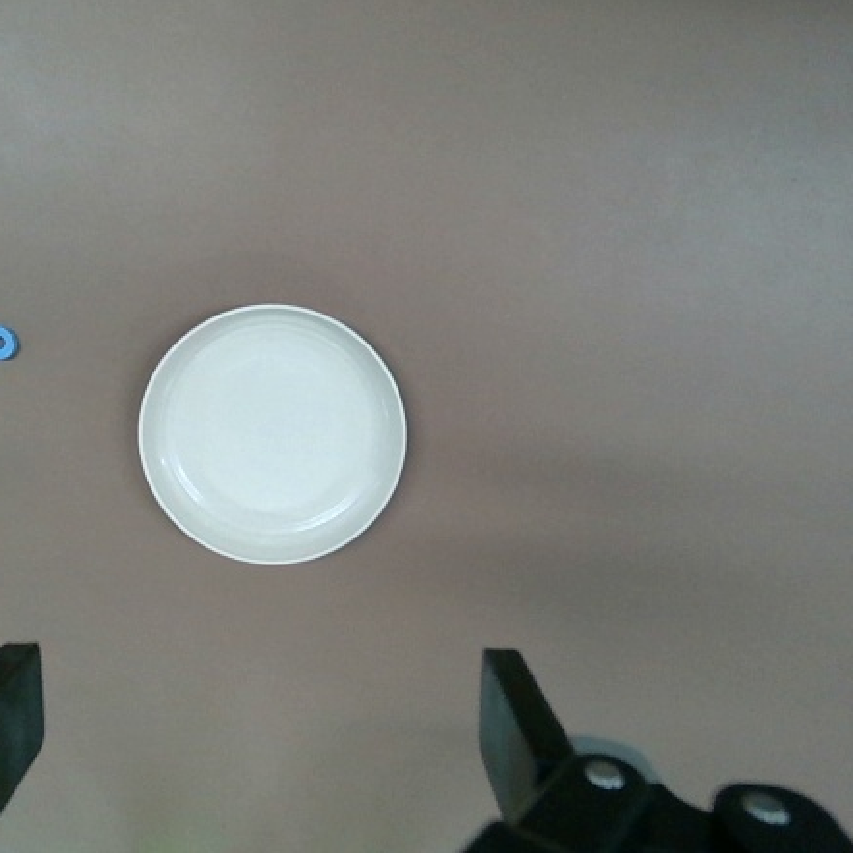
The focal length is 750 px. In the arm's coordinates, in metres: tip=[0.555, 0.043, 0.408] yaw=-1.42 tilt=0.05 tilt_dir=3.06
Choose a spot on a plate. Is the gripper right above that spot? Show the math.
Plate: pixel (271, 433)
Where the gripper would land: (304, 383)
Error right in the picture ≈ -0.026 m
Error up in the picture ≈ -0.039 m
Picture right, in the arm's axes = (cos(yaw), sin(yaw)) = (cos(-1.42), sin(-1.42)) = (0.150, -0.989)
Picture up, in the arm's axes = (-sin(yaw), cos(yaw)) = (0.989, 0.150)
Move = error right · picture right + error up · picture up = -0.026 · (0.150, -0.989) + (-0.039) · (0.989, 0.150) = (-0.042, 0.020) m
Target = tip + move = (0.555, 0.043) + (-0.042, 0.020) = (0.513, 0.063) m
Length of the move = √((-0.042)² + 0.020²) = 0.047 m
Lined up (within 0.02 m)? 0.047 ≥ 0.02, so no
